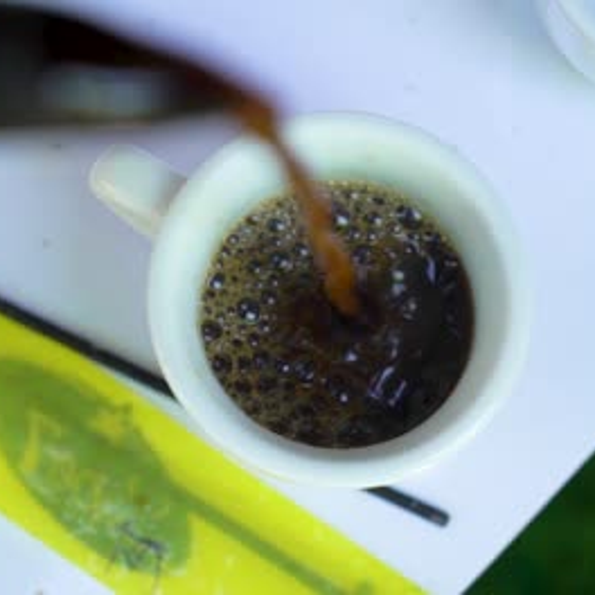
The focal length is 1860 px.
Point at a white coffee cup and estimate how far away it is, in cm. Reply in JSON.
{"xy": [258, 181], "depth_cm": 43.2}
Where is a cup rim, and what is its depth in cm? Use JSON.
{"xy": [280, 447], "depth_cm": 40.8}
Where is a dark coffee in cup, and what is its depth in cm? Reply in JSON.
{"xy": [330, 345], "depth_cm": 44.6}
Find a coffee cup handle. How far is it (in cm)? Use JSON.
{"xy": [134, 185], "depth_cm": 42.0}
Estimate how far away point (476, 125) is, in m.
0.469
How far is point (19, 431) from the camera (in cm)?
47.3
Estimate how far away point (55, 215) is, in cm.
47.5
